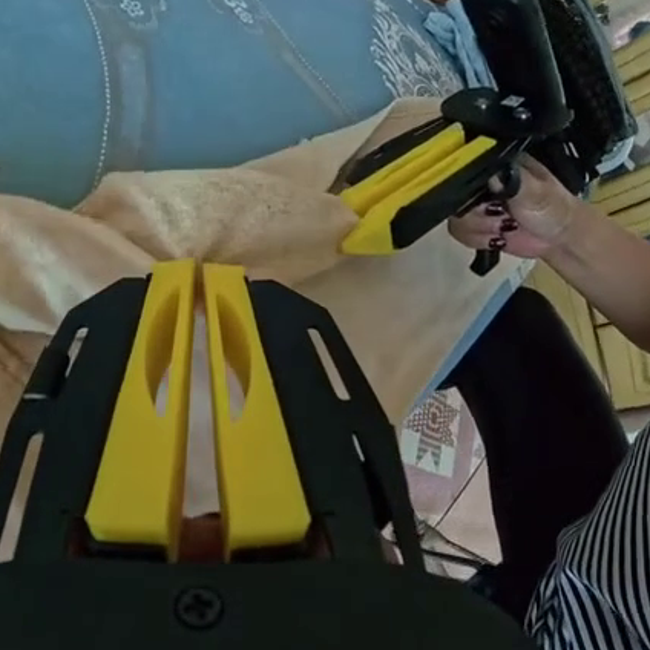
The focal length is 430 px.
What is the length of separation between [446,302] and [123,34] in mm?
474

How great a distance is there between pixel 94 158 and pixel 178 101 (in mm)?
113

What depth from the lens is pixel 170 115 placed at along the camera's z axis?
0.345 metres

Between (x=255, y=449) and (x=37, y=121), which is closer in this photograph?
(x=255, y=449)

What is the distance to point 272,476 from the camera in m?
0.074

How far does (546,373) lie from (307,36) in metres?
0.642

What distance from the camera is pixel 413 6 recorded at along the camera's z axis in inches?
33.98

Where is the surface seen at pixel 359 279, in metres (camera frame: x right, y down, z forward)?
(0.036, -0.045, 0.444)

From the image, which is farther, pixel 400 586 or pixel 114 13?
pixel 114 13

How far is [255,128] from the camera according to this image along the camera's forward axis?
414mm

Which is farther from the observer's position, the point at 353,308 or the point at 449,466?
the point at 449,466

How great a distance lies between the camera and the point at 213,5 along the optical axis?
0.416 metres

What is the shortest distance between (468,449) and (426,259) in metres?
1.765

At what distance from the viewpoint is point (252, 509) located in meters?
0.068

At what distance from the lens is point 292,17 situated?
0.513 meters

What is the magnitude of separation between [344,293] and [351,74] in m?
0.363

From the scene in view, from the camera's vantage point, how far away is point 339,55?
0.567 metres

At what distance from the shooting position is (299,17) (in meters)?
0.526

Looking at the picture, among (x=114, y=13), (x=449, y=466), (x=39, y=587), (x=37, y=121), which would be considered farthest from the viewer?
(x=449, y=466)

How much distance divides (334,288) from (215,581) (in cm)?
37.0

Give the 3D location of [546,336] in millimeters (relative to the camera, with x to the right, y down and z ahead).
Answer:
(393, 25, 731)

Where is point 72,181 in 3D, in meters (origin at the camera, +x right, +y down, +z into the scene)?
(-0.185, -0.108, 0.272)

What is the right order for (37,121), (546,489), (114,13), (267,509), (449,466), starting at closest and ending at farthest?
(267,509) < (37,121) < (114,13) < (546,489) < (449,466)
